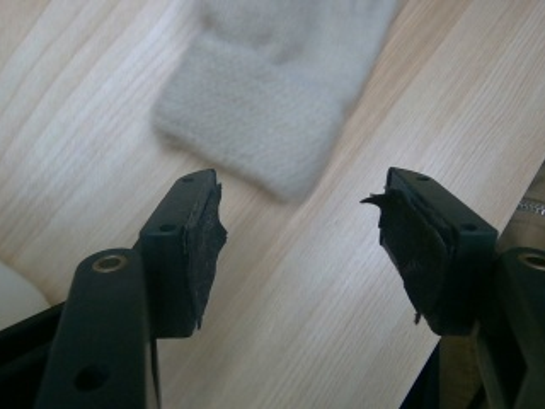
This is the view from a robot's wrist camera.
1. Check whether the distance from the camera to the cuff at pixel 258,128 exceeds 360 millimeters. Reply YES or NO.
NO
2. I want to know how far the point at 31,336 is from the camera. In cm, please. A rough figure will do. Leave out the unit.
7
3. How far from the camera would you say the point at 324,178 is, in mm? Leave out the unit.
174
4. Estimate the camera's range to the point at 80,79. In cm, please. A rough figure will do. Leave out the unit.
17
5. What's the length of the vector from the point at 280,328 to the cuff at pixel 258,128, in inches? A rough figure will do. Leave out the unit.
3
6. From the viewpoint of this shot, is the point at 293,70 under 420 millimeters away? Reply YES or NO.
YES
